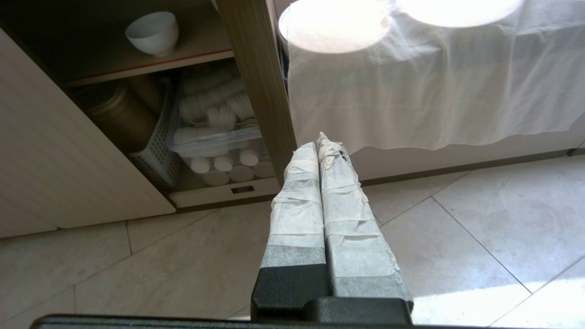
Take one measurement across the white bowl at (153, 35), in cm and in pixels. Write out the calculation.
Real size ≈ 10.7 cm
Edges: (130, 41), (178, 29)
Apparent size = √((178 − 130)² + (41 − 29)²) = 49 px
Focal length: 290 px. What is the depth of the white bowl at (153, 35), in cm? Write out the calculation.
Depth = focal length × real size / apparent size = 290 × 10.7 / 49 = 63.3 cm
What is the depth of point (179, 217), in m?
1.020
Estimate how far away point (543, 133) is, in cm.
81.4
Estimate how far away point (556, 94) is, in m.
0.690
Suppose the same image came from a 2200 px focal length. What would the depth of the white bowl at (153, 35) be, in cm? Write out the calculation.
Depth = focal length × real size / apparent size = 2200 × 10.7 / 49 = 480.4 cm
